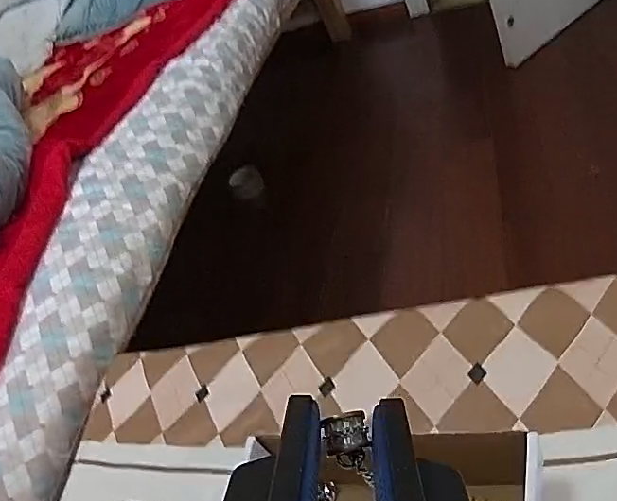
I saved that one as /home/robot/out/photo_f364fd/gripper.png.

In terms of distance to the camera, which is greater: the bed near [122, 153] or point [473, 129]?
point [473, 129]
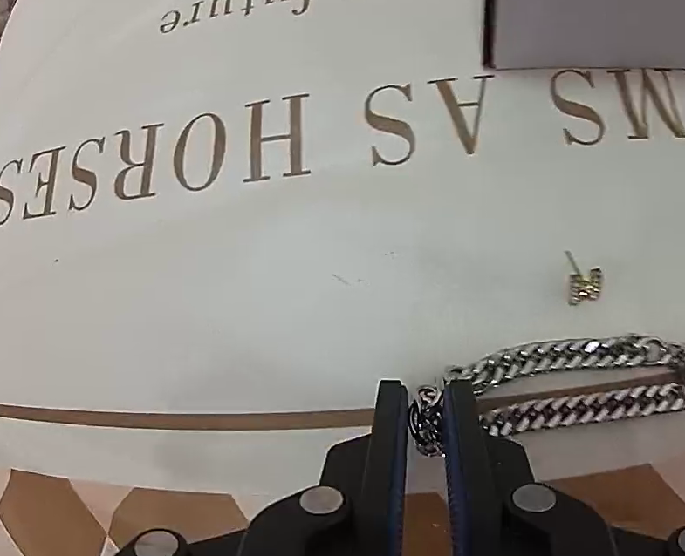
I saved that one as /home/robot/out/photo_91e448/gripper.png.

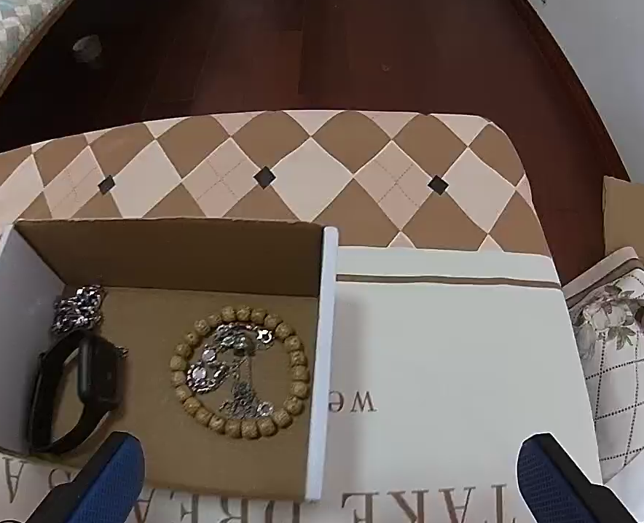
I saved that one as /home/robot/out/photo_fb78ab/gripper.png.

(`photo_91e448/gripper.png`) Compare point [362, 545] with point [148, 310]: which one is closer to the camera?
point [362, 545]
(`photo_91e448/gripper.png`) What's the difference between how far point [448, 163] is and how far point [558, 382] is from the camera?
0.02 m
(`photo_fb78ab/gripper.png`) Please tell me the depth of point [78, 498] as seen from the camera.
0.07 m
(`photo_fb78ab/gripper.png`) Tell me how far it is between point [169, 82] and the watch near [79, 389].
1.05 m
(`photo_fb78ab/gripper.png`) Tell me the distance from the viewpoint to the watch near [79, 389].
0.20 m
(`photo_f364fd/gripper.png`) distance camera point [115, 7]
1.72 m
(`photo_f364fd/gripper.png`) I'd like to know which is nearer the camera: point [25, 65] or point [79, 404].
point [79, 404]
